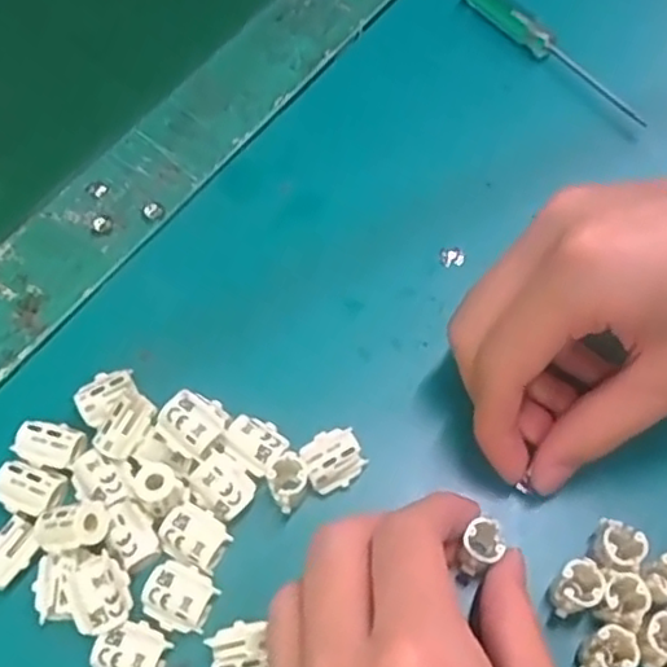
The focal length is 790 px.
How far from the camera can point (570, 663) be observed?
0.893ft

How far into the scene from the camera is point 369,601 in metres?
0.22

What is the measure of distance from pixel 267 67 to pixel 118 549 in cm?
23.2

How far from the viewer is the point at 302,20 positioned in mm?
396

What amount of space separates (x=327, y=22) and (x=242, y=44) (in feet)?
0.15

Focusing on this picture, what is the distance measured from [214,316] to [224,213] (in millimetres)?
49

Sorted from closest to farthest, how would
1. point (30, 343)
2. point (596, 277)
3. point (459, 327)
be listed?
1. point (596, 277)
2. point (459, 327)
3. point (30, 343)

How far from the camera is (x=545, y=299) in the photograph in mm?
245

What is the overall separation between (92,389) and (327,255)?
0.11 metres

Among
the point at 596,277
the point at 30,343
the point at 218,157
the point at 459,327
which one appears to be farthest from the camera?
the point at 218,157

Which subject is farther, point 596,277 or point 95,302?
point 95,302

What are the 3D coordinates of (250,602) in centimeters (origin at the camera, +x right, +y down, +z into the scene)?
(-2.8, 9.1, 27.3)

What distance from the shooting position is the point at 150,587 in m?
0.27

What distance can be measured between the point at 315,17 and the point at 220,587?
0.914ft

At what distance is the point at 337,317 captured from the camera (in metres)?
0.33

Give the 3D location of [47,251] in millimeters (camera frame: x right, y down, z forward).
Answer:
(-122, -35, 337)

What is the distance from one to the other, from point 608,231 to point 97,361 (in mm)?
199

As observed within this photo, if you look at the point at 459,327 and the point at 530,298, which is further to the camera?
the point at 459,327

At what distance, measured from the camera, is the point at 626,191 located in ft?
0.84

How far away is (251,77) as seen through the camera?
37.7 centimetres

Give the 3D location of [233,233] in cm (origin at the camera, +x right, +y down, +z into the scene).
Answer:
(-4.3, -4.3, 33.8)

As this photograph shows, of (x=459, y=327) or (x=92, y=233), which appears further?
(x=92, y=233)

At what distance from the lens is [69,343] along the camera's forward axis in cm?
31.9
